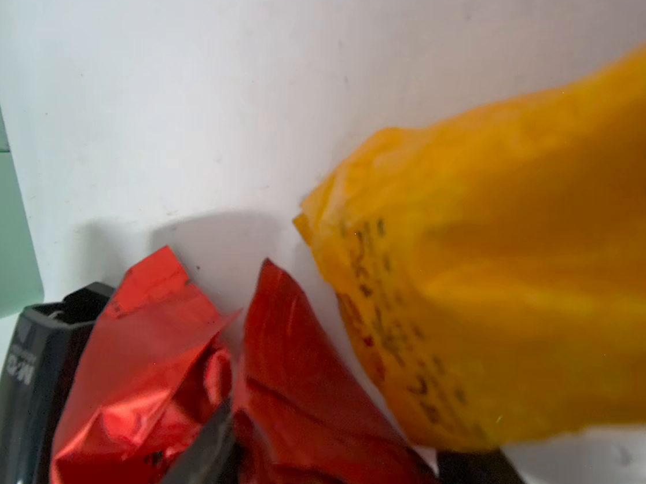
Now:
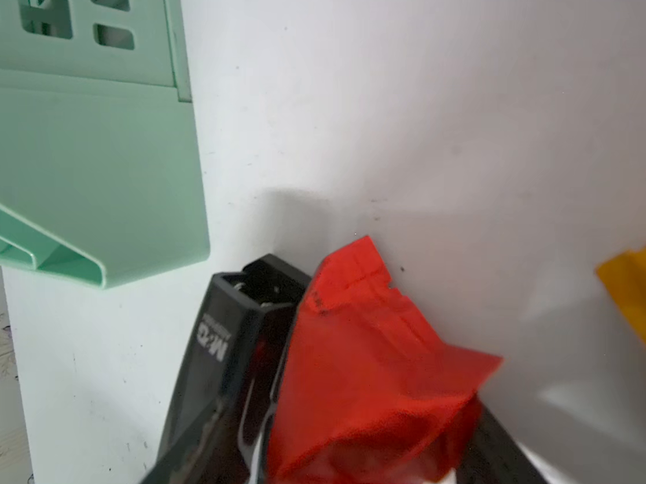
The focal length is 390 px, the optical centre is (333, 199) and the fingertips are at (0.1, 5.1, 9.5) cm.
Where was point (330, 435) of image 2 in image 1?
[100, 411]
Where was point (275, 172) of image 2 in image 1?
[90, 205]
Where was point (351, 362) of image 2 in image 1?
[129, 349]
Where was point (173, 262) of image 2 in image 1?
[4, 308]
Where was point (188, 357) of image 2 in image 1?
out of view
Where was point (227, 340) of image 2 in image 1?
[33, 363]
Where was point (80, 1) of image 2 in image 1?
out of view
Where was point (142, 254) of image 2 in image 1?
out of view
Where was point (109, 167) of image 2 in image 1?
out of view
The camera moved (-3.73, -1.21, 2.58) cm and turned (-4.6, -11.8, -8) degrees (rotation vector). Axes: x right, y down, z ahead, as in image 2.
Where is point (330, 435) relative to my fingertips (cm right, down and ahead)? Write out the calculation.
Same point in image 1: (100, 411)
Lens distortion: small
With the camera's turn undone = (100, 411) rotated by (4.6, 11.8, 8) degrees = (183, 330)
Shift in x = 183 - 330 = -147 px
Pixels from centre = 183 - 333 = -150 px
Depth = (focal length * move right - pixels from centre * move ahead) / shift = (390 * (-3.73) - (-150) * 2.58) / (-147) = (-1454.7 - (-387)) / (-147) = -1067.7 / (-147) = 7.3 cm
Right of the camera: about -0.1 cm
Down from the camera: about 4.2 cm
Offset = (right, down, depth) - fingertips = (-0.1, 4.2, 7.3) - (0.1, 5.1, 9.5) = (-0.2, -0.9, -2.2) cm
Would the fingertips close on that exact spot? no
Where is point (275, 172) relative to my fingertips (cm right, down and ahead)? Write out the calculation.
Same point in image 1: (90, 205)
Lens distortion: small
With the camera's turn undone = (90, 205) rotated by (4.6, 11.8, 8) degrees = (192, 149)
Shift in x = 192 - 275 = -83 px
Pixels from centre = 192 - 333 = -141 px
Depth = (focal length * move right - pixels from centre * move ahead) / shift = (390 * (-3.73) - (-141) * 2.58) / (-83) = (-1454.7 - (-363.78)) / (-83) = -1090.92 / (-83) = 13.1 cm
Right of the camera = (x - centre x) * depth / focal length = (275 - 333) * 13.1 / 390 = -1.9 cm
Down from the camera = (y - centre y) * depth / focal length = (172 - 199) * 13.1 / 390 = -0.9 cm
Offset = (right, down, depth) - fingertips = (-1.9, -0.9, 13.1) - (0.1, 5.1, 9.5) = (-2.0, -6.0, 3.6) cm
Would the fingertips close on that exact spot? no
